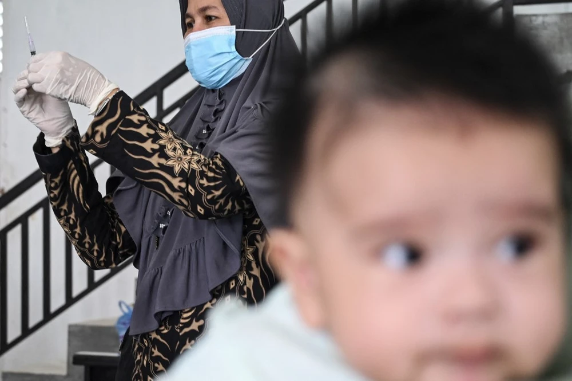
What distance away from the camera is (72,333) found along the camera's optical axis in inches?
131

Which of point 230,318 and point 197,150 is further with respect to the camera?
point 197,150

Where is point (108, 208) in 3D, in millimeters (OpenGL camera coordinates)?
(-426, -44, -1478)

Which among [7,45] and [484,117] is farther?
[7,45]

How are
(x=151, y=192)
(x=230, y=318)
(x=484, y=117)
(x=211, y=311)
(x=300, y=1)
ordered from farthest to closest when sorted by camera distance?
(x=300, y=1) > (x=151, y=192) > (x=211, y=311) > (x=230, y=318) > (x=484, y=117)

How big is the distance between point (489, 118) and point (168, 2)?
471cm

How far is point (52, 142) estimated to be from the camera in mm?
1337

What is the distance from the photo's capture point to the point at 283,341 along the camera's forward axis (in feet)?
1.94

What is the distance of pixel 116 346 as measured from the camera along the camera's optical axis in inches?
129

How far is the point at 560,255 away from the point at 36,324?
11.6 ft

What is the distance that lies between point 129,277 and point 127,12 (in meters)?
2.05

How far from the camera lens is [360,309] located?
443mm

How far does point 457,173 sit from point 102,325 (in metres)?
3.25

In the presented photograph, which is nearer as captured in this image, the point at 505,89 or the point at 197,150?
the point at 505,89

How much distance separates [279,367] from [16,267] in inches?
187

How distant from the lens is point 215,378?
60 centimetres

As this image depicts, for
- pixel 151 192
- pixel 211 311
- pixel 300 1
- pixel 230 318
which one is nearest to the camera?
pixel 230 318

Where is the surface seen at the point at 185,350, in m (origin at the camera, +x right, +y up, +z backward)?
(-0.20, -0.31, -1.20)

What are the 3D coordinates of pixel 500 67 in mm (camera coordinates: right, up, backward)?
(155, 88, -445)

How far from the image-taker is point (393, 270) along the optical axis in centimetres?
43

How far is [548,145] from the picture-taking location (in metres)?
0.44

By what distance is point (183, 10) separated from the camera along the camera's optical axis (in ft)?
5.05

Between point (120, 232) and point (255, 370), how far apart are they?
96cm
